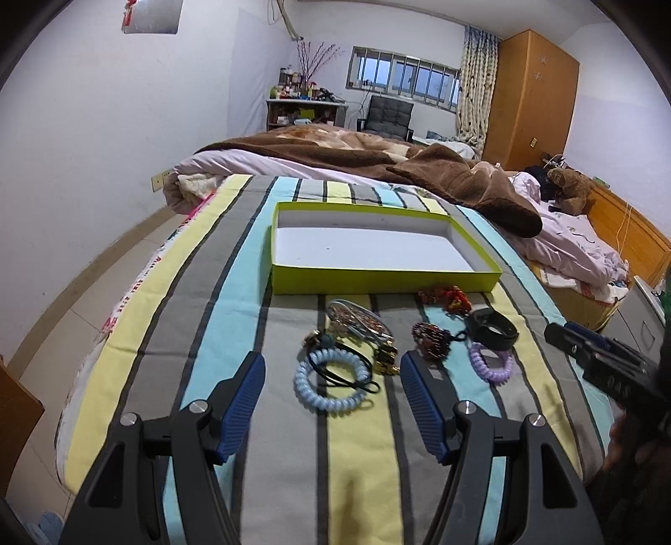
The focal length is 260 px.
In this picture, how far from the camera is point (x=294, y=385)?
18 centimetres

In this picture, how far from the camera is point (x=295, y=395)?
17 centimetres

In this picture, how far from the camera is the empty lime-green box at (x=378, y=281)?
25 centimetres

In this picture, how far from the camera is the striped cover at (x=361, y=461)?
14 centimetres

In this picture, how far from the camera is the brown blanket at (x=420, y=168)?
76 centimetres

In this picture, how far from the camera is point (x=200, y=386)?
16 centimetres

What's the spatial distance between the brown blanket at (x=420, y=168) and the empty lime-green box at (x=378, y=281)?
69 centimetres

